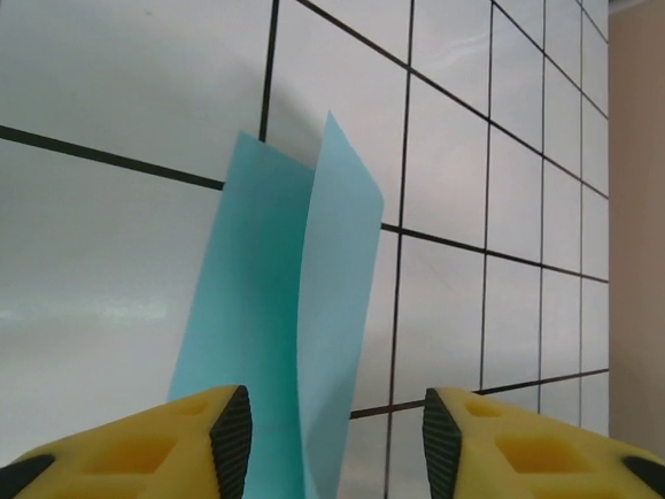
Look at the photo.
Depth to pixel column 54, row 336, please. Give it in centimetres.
14.3 cm
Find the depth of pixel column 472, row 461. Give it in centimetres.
6.4 cm
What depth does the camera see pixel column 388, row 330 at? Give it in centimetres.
25.5 cm
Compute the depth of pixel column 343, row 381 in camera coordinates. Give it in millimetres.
230 mm
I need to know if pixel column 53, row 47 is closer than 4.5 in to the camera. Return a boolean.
false
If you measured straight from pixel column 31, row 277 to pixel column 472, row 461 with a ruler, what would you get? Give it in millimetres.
137 mm
